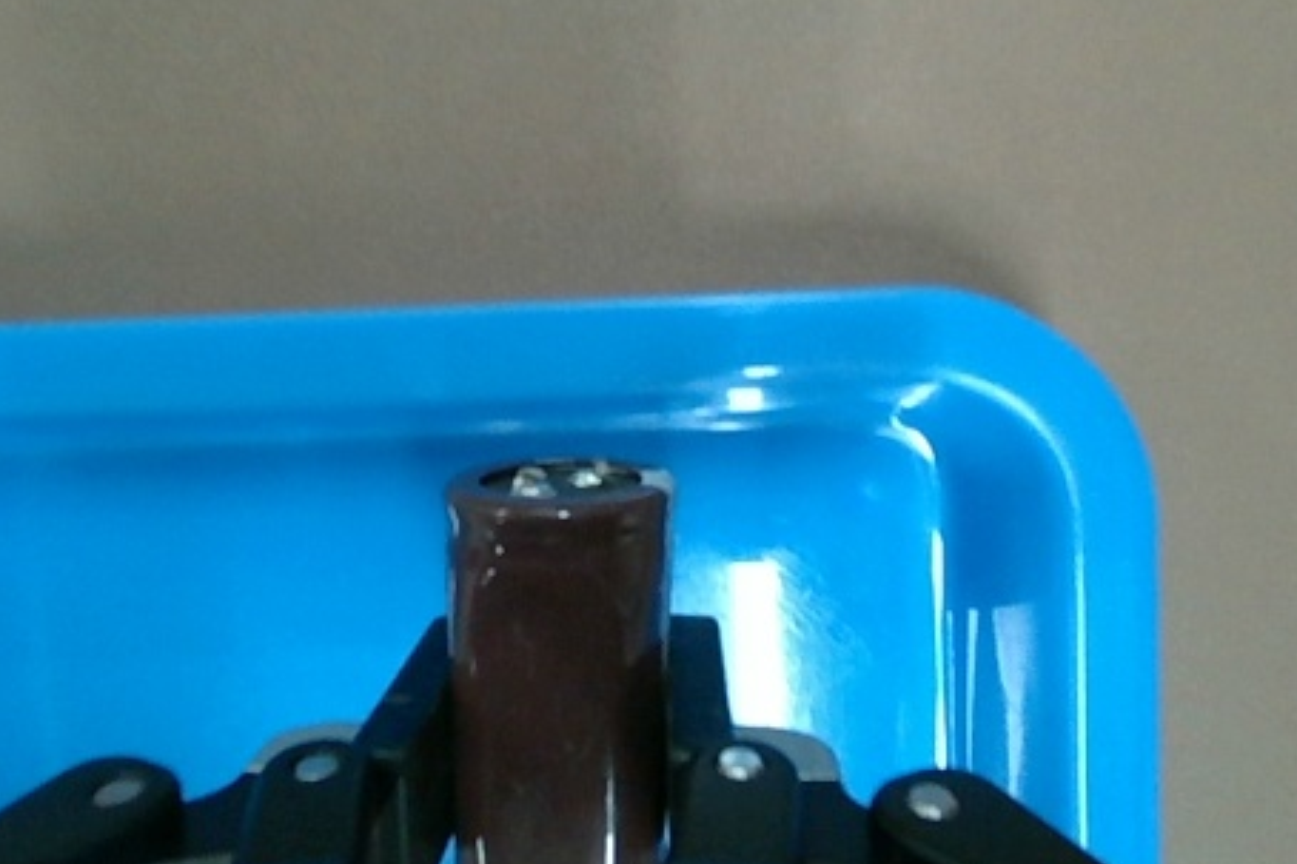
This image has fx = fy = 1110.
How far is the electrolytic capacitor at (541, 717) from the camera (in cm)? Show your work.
True span ≈ 2.5 cm
Opposite edges: (454, 717), (665, 717)
Span in the image = 665 - 454 = 211 px
Depth = focal length * true span / span in the image = 1110 * 2.5 / 211 = 13.2 cm
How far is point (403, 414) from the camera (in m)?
0.169
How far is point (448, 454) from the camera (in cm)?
18.9
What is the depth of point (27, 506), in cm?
19.0
